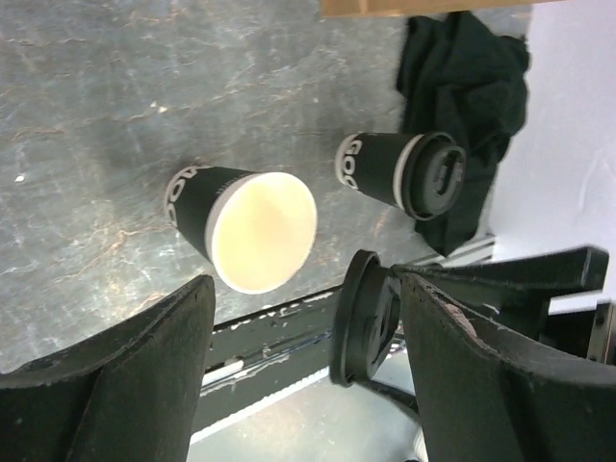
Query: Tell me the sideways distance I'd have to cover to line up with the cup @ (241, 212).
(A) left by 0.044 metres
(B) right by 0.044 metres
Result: A
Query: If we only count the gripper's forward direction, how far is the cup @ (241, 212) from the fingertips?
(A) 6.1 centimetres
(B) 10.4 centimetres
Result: B
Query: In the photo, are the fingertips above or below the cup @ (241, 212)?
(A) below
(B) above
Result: A
